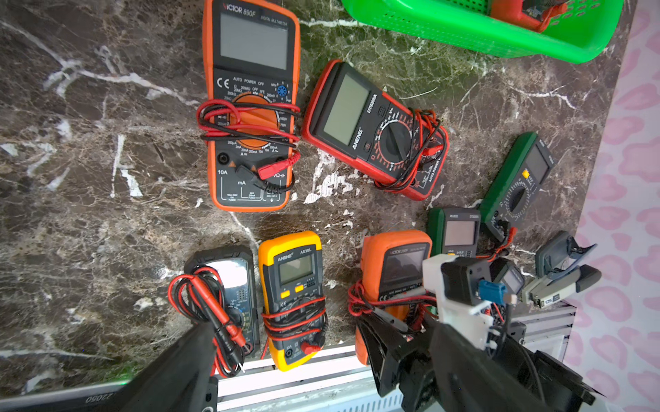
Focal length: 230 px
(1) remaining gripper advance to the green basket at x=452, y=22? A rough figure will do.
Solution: About 7 inches.
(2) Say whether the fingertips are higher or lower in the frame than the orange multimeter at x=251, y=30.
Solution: In the frame, the fingertips appear lower than the orange multimeter at x=251, y=30.
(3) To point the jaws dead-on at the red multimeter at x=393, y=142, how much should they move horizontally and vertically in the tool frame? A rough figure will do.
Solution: Right: 3 inches / up: 1 inch.
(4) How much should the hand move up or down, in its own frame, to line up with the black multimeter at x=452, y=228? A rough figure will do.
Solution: Down: 4 inches.
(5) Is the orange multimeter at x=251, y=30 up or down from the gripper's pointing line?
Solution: Up.
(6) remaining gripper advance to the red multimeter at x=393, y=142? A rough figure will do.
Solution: About 8 inches.
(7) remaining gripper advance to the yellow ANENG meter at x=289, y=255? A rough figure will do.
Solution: About 5 inches.
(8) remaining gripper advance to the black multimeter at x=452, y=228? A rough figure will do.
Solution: About 9 inches.
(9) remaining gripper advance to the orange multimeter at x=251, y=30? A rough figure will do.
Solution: About 7 inches.
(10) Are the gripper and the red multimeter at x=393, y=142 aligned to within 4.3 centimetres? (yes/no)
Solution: no
